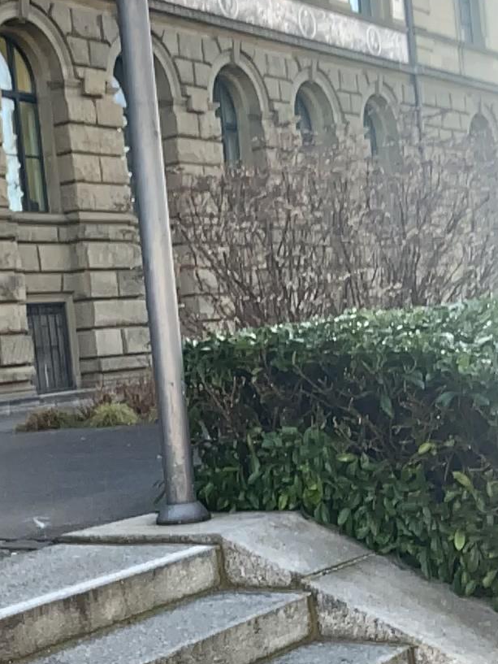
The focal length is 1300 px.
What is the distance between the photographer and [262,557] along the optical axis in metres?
4.41

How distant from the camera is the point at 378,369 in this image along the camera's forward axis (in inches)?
188

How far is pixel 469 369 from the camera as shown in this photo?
15.1ft

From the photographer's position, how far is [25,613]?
11.8 feet

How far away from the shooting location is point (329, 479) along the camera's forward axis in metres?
4.83
